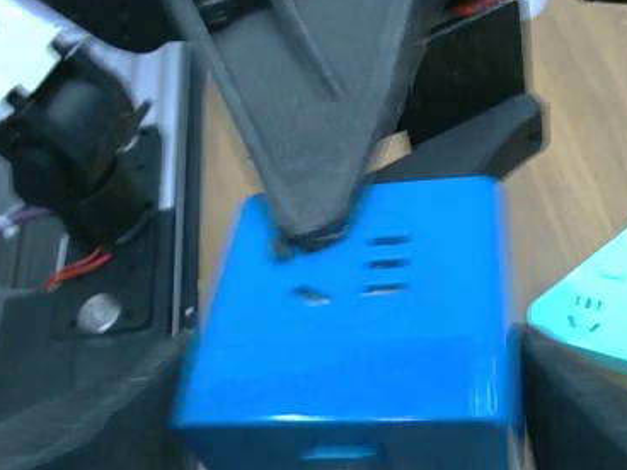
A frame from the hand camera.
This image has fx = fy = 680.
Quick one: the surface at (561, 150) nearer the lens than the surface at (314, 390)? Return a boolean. false
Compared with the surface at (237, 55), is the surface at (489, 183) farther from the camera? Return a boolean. false
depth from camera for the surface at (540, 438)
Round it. About 0.12 m.
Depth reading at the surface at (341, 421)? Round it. Maybe 0.11 m.
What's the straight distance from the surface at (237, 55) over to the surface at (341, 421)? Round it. 0.10 m
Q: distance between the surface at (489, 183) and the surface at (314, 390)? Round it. approx 0.06 m
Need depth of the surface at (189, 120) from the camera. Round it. Roughly 0.60 m.
